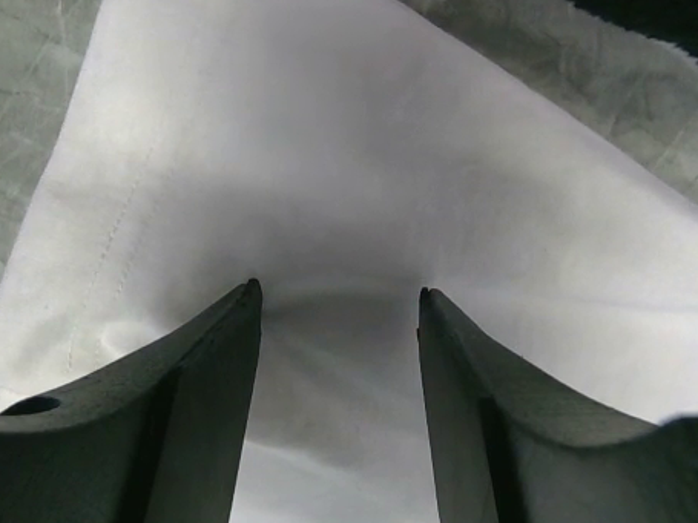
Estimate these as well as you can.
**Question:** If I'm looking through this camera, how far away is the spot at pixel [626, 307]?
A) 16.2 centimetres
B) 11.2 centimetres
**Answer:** A

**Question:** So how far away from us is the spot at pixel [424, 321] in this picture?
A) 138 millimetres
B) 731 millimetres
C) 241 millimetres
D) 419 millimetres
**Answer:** A

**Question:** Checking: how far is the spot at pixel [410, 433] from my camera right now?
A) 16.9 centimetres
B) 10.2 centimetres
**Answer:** A

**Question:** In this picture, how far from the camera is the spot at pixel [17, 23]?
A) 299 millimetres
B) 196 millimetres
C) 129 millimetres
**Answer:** C

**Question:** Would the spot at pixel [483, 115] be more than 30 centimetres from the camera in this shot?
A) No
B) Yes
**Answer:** A

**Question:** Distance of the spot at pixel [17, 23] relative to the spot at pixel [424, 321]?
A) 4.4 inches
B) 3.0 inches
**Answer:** A

